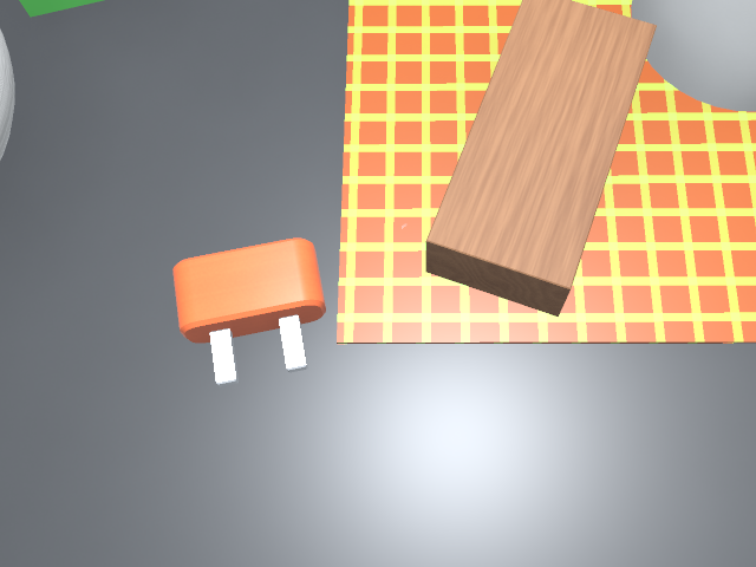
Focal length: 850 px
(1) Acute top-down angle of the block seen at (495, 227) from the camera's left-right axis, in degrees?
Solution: 69
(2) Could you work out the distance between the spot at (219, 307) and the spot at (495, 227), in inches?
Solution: 3.5
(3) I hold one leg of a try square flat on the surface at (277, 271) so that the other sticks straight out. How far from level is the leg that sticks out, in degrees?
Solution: 90
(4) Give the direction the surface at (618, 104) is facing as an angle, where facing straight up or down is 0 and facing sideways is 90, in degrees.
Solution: 0
